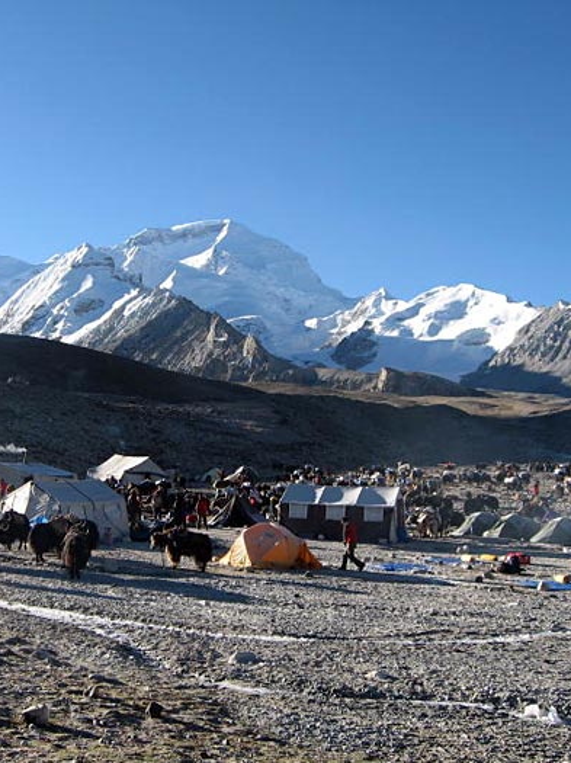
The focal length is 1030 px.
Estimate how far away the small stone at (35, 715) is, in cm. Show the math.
Edge pixels: (20, 715), (50, 715)
True size: about 28.9 cm
Size in pixels = 50 - 20 = 30 px
Depth = focal length * true size / size in pixels = 1030 * 28.9 / 30 = 992.2 cm
